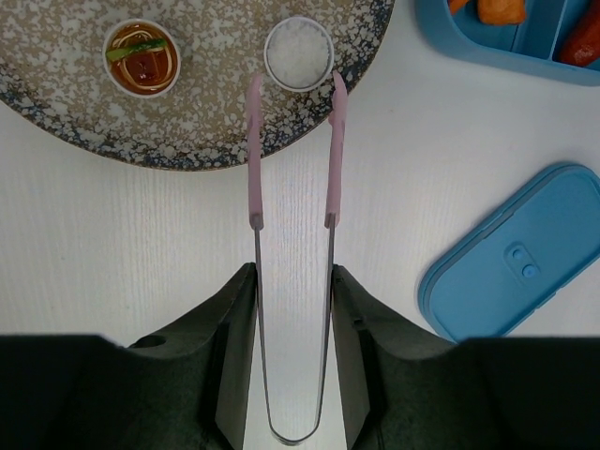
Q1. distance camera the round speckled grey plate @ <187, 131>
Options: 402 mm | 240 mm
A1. 240 mm

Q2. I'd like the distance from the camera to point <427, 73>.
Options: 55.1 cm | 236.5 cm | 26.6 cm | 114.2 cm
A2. 26.6 cm

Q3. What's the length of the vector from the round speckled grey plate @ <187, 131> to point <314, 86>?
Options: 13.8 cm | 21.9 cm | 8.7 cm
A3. 8.7 cm

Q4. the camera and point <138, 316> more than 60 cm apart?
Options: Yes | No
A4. No

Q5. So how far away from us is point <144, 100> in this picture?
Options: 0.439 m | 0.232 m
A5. 0.232 m

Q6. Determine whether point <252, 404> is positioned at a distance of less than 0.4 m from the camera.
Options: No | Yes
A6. Yes

